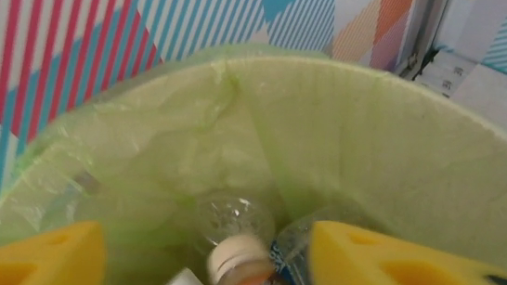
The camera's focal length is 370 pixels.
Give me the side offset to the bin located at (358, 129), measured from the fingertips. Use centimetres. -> right: 9 cm
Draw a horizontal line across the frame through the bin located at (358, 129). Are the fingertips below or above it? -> below
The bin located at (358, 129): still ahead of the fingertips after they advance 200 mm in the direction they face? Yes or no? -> no
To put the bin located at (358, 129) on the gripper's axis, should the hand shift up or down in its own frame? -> down
